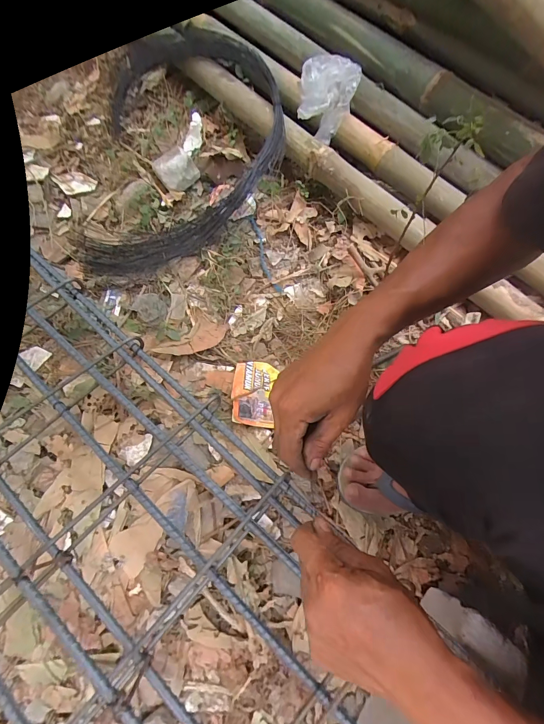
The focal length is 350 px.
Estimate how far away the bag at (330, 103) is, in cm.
72.4
